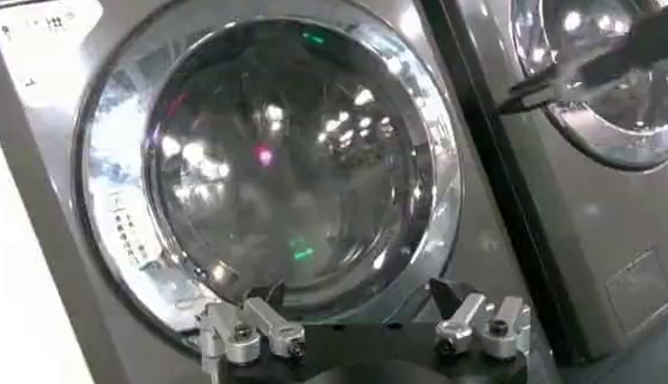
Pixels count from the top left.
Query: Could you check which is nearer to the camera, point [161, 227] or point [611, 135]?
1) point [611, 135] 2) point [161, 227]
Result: 2
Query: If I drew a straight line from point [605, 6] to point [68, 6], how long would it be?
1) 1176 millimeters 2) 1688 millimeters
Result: 1
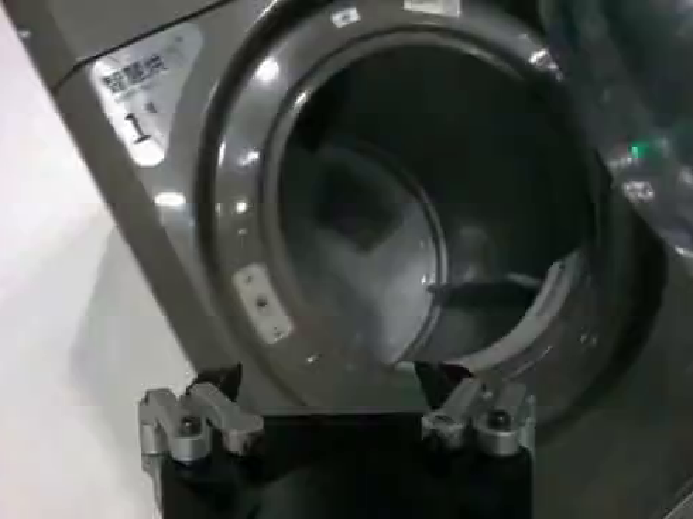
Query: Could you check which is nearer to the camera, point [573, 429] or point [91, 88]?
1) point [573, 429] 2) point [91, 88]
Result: 2
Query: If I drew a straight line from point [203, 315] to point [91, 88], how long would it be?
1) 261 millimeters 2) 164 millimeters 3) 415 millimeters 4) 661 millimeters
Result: 1
